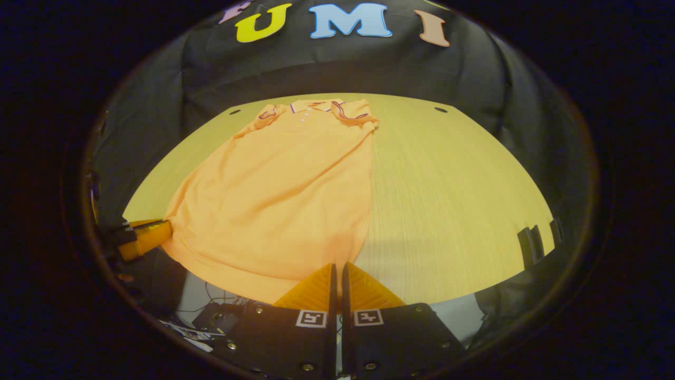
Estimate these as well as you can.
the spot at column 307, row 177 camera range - 22.9 centimetres
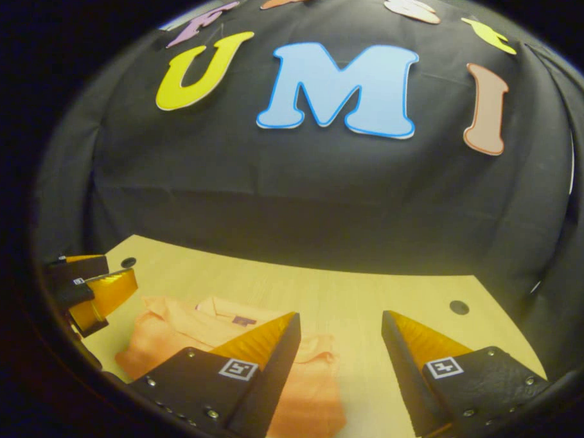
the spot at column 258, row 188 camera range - 46.4 centimetres
